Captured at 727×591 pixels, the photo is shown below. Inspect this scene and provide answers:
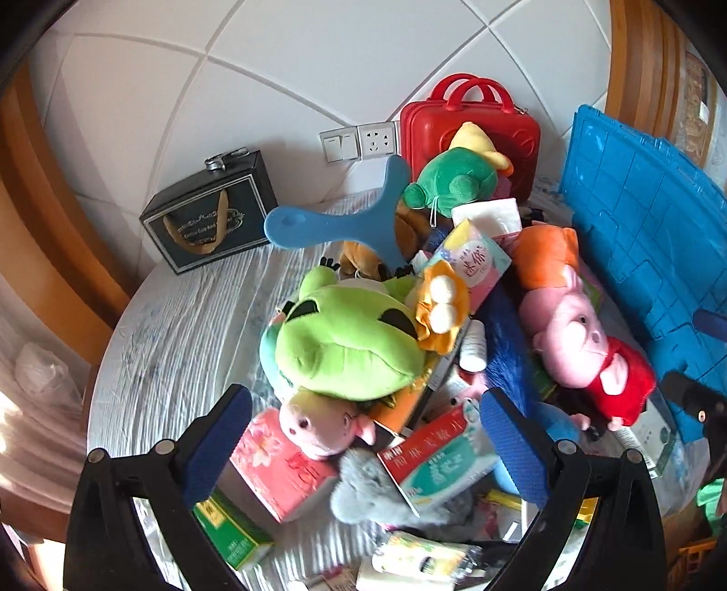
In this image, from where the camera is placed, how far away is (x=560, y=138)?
0.60 meters

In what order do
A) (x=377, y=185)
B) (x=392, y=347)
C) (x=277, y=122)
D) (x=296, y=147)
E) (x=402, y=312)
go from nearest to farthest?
(x=392, y=347), (x=402, y=312), (x=277, y=122), (x=296, y=147), (x=377, y=185)

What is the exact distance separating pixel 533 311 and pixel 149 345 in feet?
2.26

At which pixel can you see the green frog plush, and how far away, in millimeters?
(351, 341), 221 millimeters

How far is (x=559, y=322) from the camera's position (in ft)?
0.90

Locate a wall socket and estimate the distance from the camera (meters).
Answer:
[377,141], 0.563 meters

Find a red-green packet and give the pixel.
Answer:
(440, 456)

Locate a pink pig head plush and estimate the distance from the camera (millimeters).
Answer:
[319, 426], 225 millimeters

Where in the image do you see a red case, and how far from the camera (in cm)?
(432,128), 42.0 cm

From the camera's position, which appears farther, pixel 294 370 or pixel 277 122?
pixel 277 122

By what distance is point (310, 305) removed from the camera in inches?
9.34

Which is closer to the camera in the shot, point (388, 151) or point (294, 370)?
point (294, 370)

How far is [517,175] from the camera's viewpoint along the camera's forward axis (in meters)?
0.49

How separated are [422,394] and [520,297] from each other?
0.790 feet

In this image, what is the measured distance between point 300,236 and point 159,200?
0.40 metres

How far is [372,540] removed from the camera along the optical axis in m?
0.23

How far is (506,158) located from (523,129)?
0.16 metres

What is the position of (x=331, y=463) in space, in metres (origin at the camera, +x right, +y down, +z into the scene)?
(-0.035, 0.181, 0.262)

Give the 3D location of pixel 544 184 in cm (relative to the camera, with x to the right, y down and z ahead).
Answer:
(53.2, -33.5, 65.9)

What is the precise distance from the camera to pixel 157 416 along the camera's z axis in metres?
0.35

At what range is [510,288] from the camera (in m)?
0.40

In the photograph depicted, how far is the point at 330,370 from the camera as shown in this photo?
224 millimetres

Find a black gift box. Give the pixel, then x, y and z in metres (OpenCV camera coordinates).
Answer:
(209,218), at (-0.308, -0.158, 0.490)
